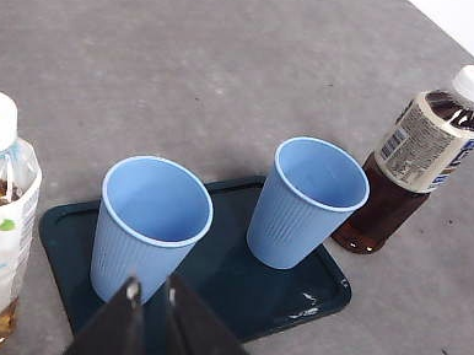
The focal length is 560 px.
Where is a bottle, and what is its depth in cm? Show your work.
Pixel: (436, 130)
Edge pixels: (386, 136), (443, 181)
Span in the image = √((443 − 386)² + (181 − 136)²) = 73 px
True span ≈ 6.2 cm
Depth = focal length × true span ÷ span in the image = 560 × 6.2 ÷ 73 = 47.6 cm
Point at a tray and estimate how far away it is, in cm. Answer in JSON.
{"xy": [262, 300], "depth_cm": 49.5}
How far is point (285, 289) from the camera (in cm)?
51.0
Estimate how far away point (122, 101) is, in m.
0.641
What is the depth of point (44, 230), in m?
0.486
